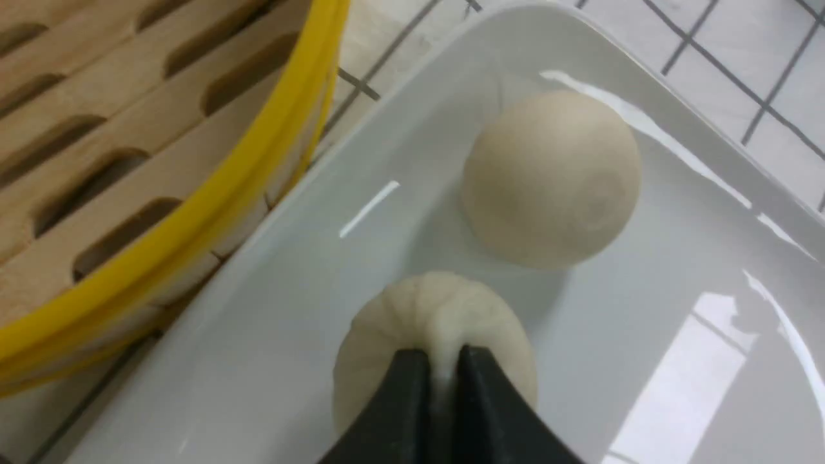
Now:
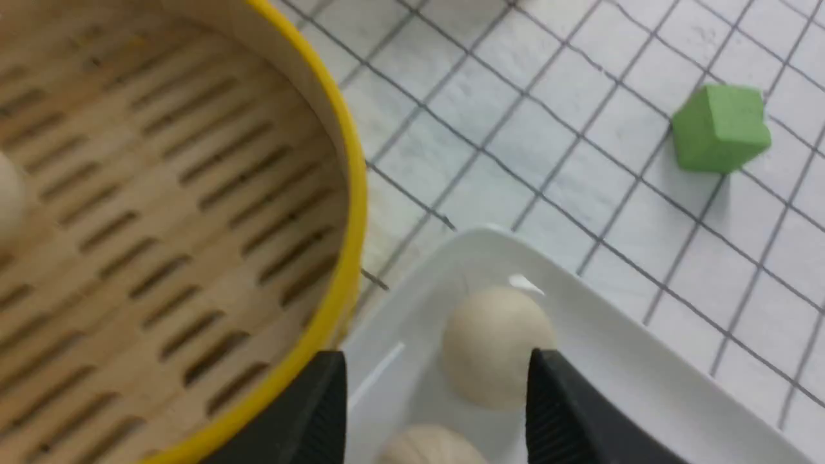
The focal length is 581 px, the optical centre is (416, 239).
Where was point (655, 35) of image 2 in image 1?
out of view
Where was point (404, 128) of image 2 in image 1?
out of view
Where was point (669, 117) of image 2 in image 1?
out of view
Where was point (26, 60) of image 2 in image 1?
out of view
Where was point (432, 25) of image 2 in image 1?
out of view
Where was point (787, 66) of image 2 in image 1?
out of view
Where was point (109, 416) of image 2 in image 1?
out of view
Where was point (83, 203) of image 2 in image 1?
out of view
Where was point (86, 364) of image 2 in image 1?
out of view
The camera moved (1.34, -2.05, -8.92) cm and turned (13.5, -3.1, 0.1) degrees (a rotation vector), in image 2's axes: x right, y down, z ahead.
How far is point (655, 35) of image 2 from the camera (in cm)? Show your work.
In image 1: out of view, so can't triangulate
Estimated depth: about 36.7 cm
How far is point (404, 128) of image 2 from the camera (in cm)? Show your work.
In image 1: out of view, so can't triangulate
Estimated depth: about 31.4 cm
